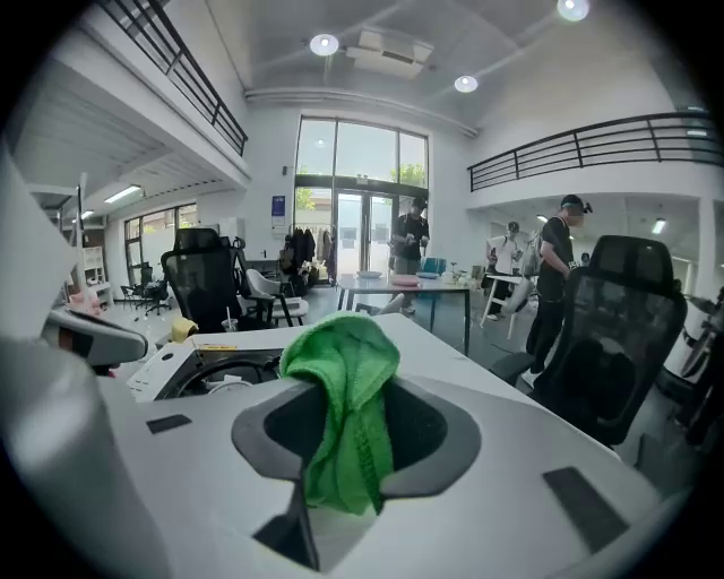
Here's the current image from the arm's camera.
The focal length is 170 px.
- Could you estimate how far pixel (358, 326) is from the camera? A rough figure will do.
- Around 0.1 m.
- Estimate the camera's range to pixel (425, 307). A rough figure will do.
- Around 2.9 m.
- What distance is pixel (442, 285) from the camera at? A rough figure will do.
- Around 1.3 m.
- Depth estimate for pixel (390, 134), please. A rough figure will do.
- Around 3.5 m.
